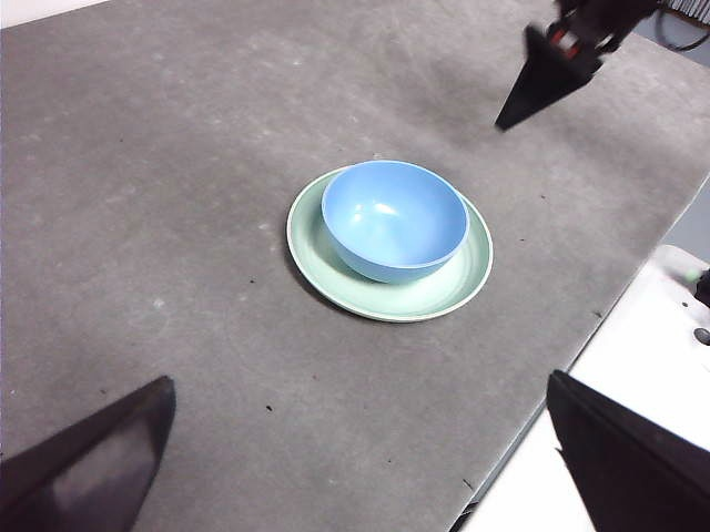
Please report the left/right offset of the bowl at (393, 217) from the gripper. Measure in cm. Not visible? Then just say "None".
Right by 3.0 cm
